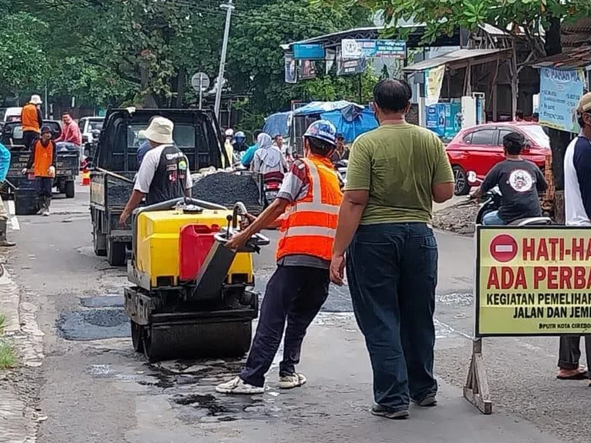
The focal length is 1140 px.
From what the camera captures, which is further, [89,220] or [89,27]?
[89,27]

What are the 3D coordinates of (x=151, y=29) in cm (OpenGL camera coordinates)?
(-482, 641, -3808)

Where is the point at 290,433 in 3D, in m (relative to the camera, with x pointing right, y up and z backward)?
(-0.03, -1.23, -6.62)

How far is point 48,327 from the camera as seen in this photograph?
409 inches

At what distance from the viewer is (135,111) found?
15.2m

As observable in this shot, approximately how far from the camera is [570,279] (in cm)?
721

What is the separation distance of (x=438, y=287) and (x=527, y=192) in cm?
190

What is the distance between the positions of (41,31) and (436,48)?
15419 millimetres

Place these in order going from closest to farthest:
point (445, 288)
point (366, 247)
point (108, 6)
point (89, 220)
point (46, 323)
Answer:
point (366, 247), point (46, 323), point (445, 288), point (89, 220), point (108, 6)

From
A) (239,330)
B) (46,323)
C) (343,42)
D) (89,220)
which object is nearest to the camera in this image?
(239,330)

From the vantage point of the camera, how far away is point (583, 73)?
1705cm

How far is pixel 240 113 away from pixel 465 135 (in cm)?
2292

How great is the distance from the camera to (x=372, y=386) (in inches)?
308

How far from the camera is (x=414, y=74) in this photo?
96.6 feet

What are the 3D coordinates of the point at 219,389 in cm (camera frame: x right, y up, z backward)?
(-51, -112, -761)

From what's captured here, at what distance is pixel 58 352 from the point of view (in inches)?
362

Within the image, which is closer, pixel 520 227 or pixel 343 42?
pixel 520 227

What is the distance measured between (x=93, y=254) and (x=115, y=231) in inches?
67.6

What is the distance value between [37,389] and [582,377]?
3.77 m

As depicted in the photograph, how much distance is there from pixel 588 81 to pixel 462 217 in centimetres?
367

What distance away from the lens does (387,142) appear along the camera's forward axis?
6.74m

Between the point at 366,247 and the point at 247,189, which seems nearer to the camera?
the point at 366,247

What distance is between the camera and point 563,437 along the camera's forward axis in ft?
21.0
